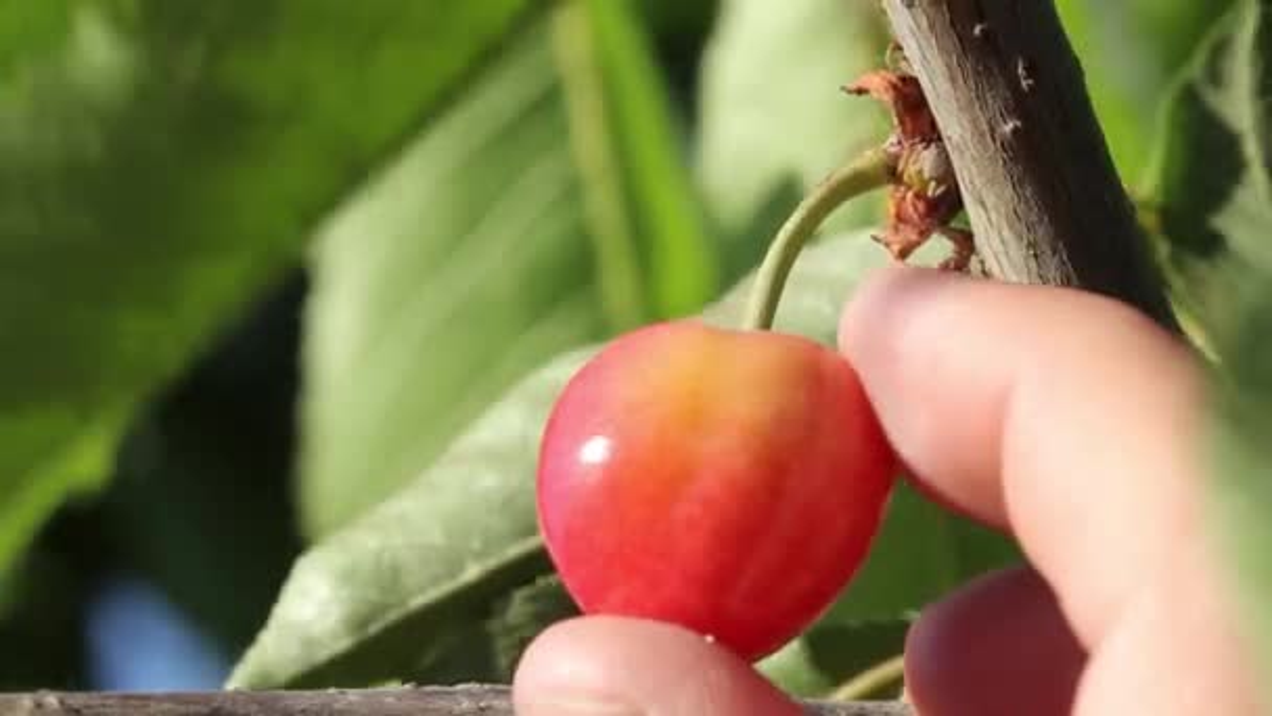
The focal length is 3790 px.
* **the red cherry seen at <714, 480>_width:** 2.1 cm
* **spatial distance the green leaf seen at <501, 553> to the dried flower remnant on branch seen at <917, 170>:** 7.4 cm
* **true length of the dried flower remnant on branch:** 1.3 cm
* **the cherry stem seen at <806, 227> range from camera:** 23.4 cm
